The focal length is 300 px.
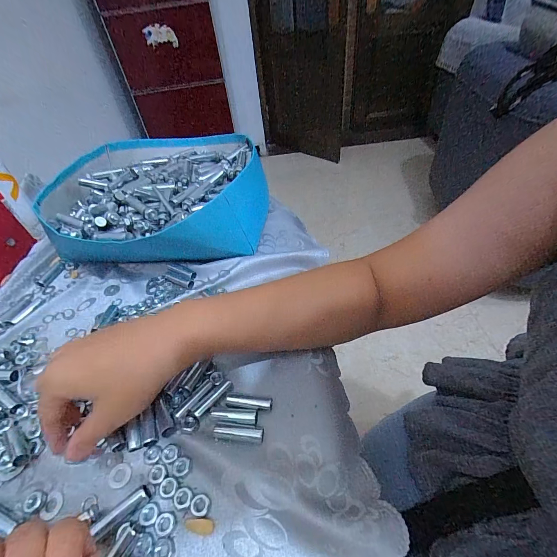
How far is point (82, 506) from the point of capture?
21.2 centimetres

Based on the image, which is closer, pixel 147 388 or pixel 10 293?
pixel 147 388

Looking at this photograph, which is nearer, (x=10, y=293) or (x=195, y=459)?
(x=195, y=459)

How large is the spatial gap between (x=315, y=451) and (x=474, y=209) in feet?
0.791

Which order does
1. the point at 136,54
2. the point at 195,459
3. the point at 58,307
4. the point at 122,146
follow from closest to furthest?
the point at 195,459 < the point at 58,307 < the point at 122,146 < the point at 136,54

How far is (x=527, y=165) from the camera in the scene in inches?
9.34

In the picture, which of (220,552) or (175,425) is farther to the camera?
(175,425)

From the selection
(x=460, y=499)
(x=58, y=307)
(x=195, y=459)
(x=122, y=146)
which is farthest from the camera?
(x=122, y=146)

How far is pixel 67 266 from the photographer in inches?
16.16

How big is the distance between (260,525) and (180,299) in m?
0.226

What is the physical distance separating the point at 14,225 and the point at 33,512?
1.273 ft

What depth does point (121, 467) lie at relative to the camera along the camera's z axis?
0.228m

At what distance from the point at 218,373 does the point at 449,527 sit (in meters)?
0.301

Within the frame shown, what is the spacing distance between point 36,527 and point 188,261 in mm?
278

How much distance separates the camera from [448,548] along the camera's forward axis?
31.0 cm

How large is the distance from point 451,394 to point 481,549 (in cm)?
15.2

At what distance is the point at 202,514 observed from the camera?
202 mm

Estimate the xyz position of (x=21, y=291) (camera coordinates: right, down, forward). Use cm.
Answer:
(-32.8, 1.6, 37.9)

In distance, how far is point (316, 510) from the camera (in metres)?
0.195

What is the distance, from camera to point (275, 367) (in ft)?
0.915

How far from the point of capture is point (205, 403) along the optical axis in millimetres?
252

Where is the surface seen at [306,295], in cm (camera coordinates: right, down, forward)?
(2.5, 1.5, 26.7)

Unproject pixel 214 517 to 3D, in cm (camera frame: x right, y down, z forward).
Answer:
(-4.4, 16.3, 20.1)
